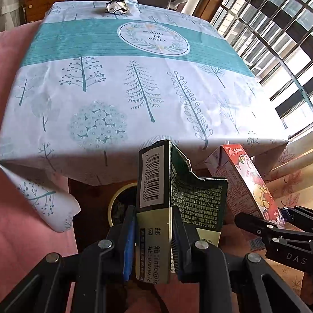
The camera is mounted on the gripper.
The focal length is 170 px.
camera-to-torn dark green carton at <179, 191> distance - 13.5 cm
the strawberry duck drink carton at <243, 180> / the table at <122, 89> distance - 23.0 cm
range pixel <67, 209> to the torn dark green carton at <179, 191> - 29.0 cm
real distance pixel <172, 116> to pixel <165, 189> - 20.0 cm
which nearer the table at <122, 89> or pixel <165, 189> - pixel <165, 189>
pixel <264, 44> depth from viewpoint - 66.3 cm
the strawberry duck drink carton at <243, 180> z-depth - 17.5 cm
